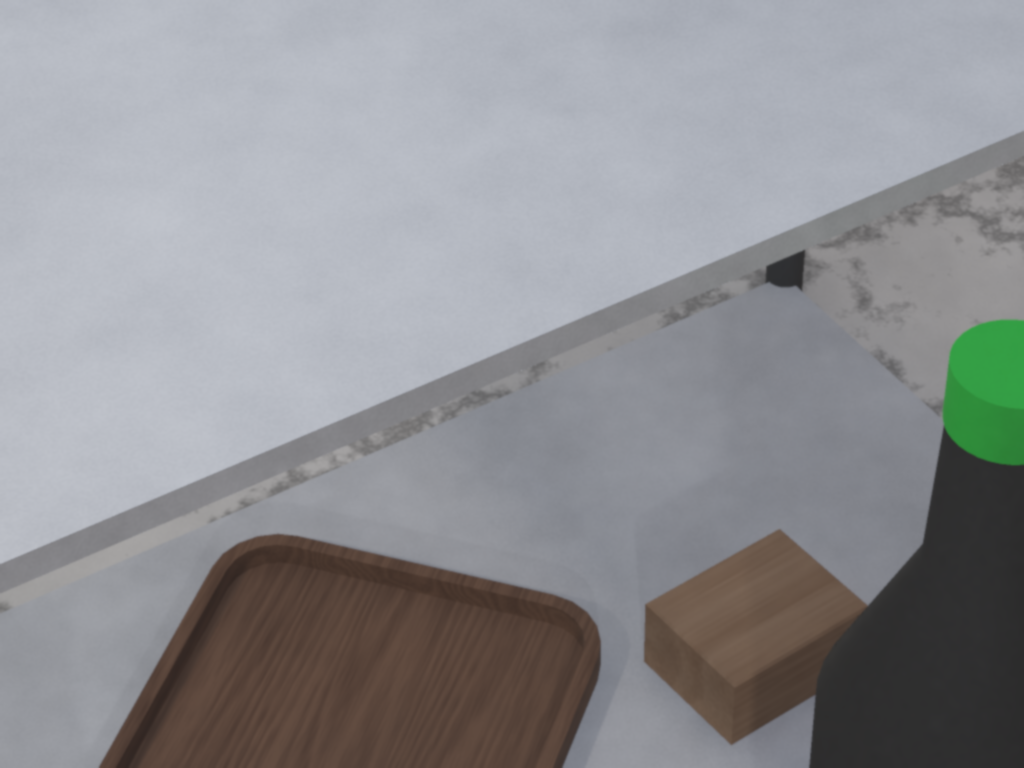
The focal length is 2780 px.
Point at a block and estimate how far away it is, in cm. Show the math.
Pixel: (749, 634)
Edges: (683, 698), (815, 560)
Size in pixels = √((815 − 683)² + (698 − 560)²) = 191 px
Actual size ≈ 6.5 cm
Distance = focal length × actual size ÷ size in pixels = 2780 × 6.5 ÷ 191 = 94.6 cm
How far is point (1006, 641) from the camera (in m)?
0.654
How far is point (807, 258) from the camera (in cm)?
111.9
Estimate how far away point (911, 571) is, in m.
0.667
